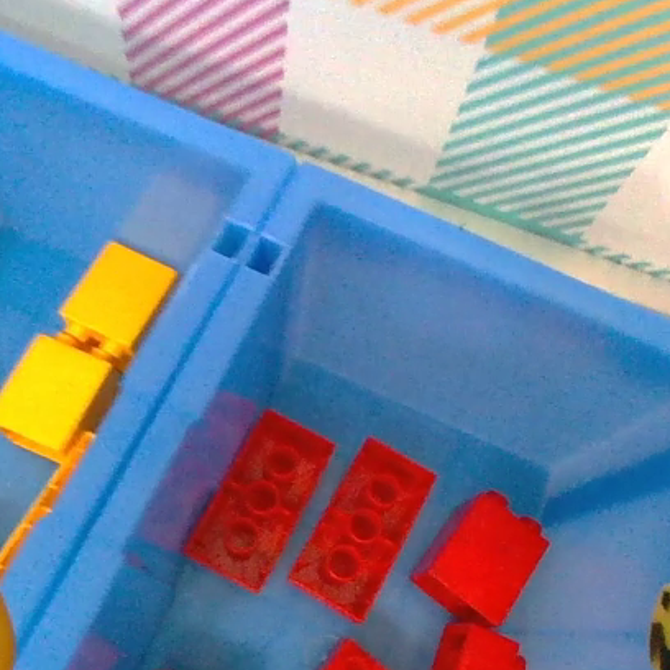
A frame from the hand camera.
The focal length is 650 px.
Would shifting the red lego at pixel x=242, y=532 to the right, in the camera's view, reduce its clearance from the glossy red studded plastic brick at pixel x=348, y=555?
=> Yes
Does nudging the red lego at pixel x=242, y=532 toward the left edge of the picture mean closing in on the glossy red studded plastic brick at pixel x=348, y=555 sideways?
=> No
